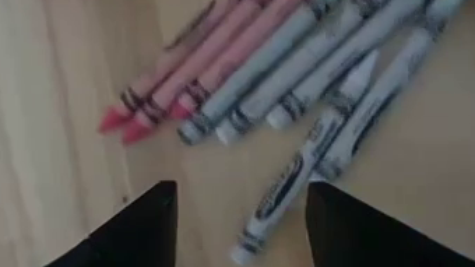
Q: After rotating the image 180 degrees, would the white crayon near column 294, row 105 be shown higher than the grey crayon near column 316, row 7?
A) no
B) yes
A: B
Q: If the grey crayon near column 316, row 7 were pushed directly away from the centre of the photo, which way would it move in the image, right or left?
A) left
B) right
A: B
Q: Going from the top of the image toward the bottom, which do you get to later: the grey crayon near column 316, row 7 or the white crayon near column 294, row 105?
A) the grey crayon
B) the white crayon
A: B
